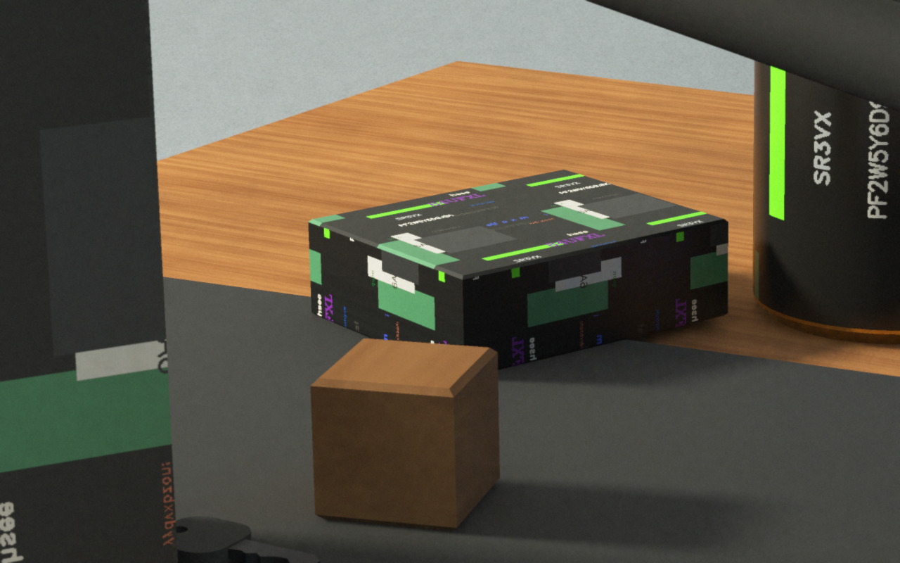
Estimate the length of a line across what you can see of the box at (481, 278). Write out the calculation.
Physical size ≈ 11.3 cm
Edges: (312, 312), (727, 230)
Size in pixels = √((727 - 312)² + (312 - 230)²) = 423 px
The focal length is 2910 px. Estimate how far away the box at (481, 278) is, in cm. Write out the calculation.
Distance from the camera = focal length × physical size / size in pixels = 2910 × 11.3 / 423 = 77.7 cm
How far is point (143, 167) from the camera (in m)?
0.53
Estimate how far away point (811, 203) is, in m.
0.75
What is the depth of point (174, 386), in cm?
72.8
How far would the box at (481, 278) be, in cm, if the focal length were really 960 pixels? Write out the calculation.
Distance from the camera = focal length × physical size / size in pixels = 960 × 11.3 / 423 = 25.6 cm
